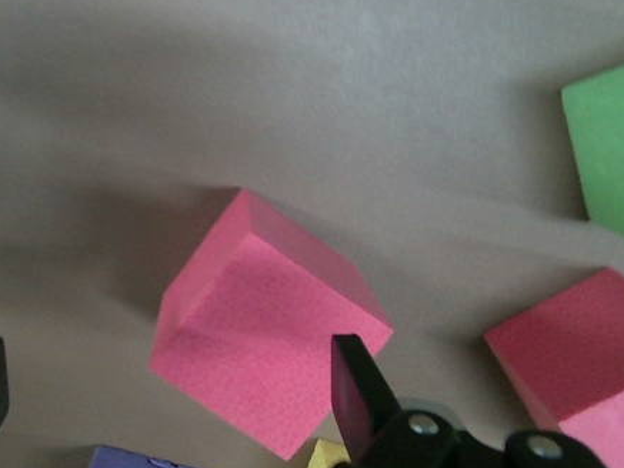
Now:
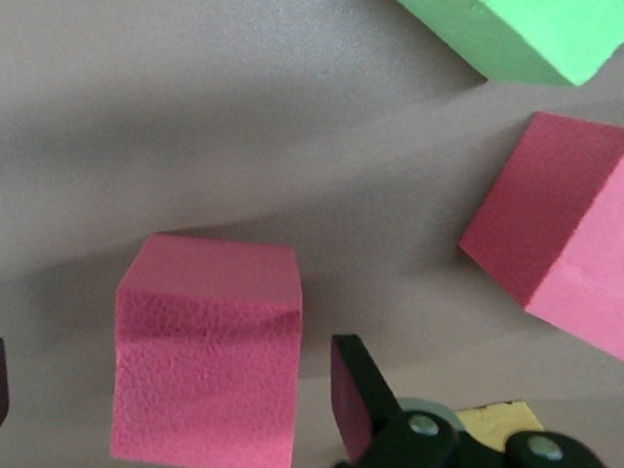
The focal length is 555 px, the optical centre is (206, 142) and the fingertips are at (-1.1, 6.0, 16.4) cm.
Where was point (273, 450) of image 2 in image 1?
[292, 430]
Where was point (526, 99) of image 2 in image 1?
[612, 250]
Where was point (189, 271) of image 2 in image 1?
[293, 245]
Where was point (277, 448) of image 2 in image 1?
[296, 431]
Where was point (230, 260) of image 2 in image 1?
[316, 251]
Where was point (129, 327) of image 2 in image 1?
[239, 270]
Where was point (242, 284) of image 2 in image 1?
[337, 281]
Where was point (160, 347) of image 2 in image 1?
[255, 300]
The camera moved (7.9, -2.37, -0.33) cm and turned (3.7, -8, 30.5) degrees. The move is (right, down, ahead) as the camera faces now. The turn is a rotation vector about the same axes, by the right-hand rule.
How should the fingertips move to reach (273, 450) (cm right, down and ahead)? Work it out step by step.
Same point in image 1: (292, 430)
Lens distortion: small
Corrected for the turn = (292, 430) rotated by (-3.7, 8, -30.5) degrees = (533, 379)
Shift in x = 533 - 273 = 260 px
Pixels from centre = 533 - 206 = 327 px
Depth = (focal length * move right - pixels from centre * move ahead) / shift = (555 * 7.9 - 327 * (-0.33)) / 260 = (4384.5 - (-107.91)) / 260 = 4492.41 / 260 = 17.3 cm
Right of the camera = (x - centre x) * depth / focal length = (273 - 206) * 17.3 / 555 = 2.1 cm
Down from the camera = (y - centre y) * depth / focal length = (450 - 142) * 17.3 / 555 = 9.6 cm
Offset = (right, down, depth) - fingertips = (2.1, 9.6, 17.3) - (-1.1, 6.0, 16.4) = (3.2, 3.6, 0.9) cm
Would closing now pinch that exact spot? no
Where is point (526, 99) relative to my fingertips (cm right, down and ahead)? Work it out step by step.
Same point in image 1: (612, 250)
Lens distortion: small
Corrected for the turn = (612, 250) rotated by (-3.7, 8, -30.5) degrees = (752, 29)
Shift in x = 752 - 526 = 226 px
Pixels from centre = 752 - 206 = 546 px
Depth = (focal length * move right - pixels from centre * move ahead) / shift = (555 * 7.9 - 546 * (-0.33)) / 226 = (4384.5 - (-180.18)) / 226 = 4564.68 / 226 = 20.2 cm
Right of the camera ≈ 11.8 cm
Down from the camera ≈ -1.6 cm
Offset = (right, down, depth) - fingertips = (11.8, -1.6, 20.2) - (-1.1, 6.0, 16.4) = (12.9, -7.6, 3.8) cm
Would closing now pinch that exact spot? no
